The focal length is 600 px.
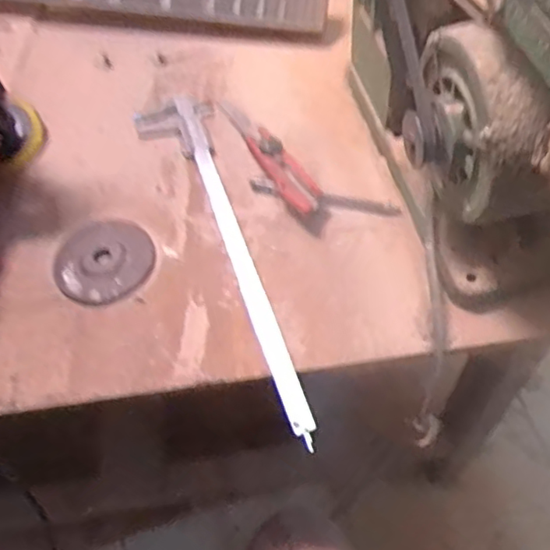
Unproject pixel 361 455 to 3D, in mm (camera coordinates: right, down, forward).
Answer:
(155, 322, 1052)

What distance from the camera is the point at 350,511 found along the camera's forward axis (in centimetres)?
106.3

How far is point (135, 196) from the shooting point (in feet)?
1.921

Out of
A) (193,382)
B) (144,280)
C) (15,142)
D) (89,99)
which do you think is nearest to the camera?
(193,382)

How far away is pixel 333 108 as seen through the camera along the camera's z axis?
624 mm

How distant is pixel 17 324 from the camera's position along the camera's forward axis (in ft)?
1.705

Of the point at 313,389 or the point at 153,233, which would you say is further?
the point at 313,389

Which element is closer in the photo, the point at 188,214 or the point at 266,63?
the point at 188,214

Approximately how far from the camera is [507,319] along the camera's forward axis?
49.1 centimetres

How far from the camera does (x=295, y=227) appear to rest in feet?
1.827

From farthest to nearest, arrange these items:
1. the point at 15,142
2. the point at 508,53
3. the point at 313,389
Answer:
the point at 313,389 → the point at 15,142 → the point at 508,53

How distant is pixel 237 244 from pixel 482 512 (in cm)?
85.1

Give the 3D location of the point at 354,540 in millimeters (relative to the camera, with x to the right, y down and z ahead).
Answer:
(144, 482, 1070)

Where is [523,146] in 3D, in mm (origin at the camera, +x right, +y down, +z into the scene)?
(163, -84, 384)

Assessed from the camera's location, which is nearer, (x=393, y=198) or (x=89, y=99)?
(x=393, y=198)

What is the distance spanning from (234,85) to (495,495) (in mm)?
896

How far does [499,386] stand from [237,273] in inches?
15.36

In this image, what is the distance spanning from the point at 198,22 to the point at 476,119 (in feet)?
1.376

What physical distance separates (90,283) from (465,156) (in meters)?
0.329

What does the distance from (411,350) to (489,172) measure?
0.157 m

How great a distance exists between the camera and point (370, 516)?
107.5cm

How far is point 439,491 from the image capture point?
1.097 metres

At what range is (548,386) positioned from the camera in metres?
1.160
